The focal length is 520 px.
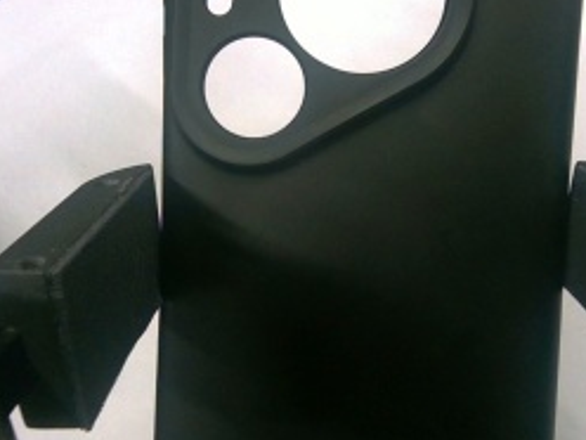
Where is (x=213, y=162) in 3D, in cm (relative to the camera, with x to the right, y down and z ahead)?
(-1.3, -0.9, 8.4)

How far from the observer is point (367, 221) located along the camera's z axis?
0.082 metres

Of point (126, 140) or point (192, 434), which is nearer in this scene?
point (192, 434)

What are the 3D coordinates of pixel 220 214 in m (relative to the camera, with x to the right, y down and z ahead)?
(-0.011, -0.001, 0.084)

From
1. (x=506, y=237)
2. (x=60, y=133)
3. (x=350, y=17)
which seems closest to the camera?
(x=506, y=237)

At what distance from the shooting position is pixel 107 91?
0.987 feet

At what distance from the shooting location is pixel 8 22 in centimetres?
38.8

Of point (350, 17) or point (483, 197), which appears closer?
point (483, 197)

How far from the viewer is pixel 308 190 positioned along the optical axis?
0.082m

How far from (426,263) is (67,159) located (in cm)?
24.9

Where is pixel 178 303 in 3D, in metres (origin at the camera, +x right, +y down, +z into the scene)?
(-0.019, 0.014, 0.087)

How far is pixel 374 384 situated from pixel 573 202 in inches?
1.78

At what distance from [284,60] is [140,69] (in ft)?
0.302

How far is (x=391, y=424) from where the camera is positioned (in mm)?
80

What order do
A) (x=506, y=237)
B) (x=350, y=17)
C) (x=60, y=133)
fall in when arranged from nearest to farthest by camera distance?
(x=506, y=237) < (x=350, y=17) < (x=60, y=133)

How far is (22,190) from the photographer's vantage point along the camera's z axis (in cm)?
28.1

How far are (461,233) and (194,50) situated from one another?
0.184 ft

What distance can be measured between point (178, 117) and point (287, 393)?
0.049 meters

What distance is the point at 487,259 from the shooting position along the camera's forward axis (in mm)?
80

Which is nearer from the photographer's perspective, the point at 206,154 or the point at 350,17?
the point at 206,154

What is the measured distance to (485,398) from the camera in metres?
0.079

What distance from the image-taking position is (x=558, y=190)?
0.273 ft

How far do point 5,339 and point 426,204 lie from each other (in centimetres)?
6.1
